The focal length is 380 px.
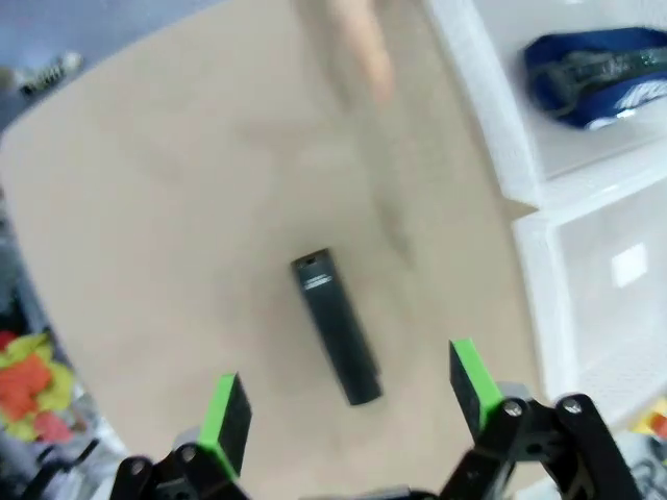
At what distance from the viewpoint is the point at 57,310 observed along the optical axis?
0.869 feet

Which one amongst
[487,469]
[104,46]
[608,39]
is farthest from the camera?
[104,46]

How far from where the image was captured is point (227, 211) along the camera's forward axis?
0.918 ft

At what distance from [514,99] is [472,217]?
0.402 ft

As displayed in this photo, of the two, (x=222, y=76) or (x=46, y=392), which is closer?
(x=222, y=76)

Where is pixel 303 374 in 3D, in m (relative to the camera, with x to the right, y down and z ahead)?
(-0.019, 0.099, 0.310)

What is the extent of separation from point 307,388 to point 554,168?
314mm

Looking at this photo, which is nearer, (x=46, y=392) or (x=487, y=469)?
(x=487, y=469)

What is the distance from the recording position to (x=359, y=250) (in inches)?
11.91

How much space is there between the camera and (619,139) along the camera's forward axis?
1.065 ft

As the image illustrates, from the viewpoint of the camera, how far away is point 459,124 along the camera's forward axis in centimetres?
29.7

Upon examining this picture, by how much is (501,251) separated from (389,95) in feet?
0.560

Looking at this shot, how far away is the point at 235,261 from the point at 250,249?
0.016 metres

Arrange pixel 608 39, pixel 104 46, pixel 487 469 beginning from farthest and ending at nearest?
pixel 104 46 → pixel 608 39 → pixel 487 469

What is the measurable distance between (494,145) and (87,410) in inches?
59.85

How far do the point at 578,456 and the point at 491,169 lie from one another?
0.282 m

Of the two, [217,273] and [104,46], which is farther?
[104,46]

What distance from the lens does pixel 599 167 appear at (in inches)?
12.56

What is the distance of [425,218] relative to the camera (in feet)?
1.006

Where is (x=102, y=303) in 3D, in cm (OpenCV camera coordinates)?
(-18.4, 3.7, 27.2)

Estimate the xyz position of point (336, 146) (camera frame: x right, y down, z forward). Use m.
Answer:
(0.008, -0.087, 0.286)

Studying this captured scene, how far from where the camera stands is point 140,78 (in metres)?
0.252

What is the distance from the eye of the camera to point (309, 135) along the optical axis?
28.1 cm
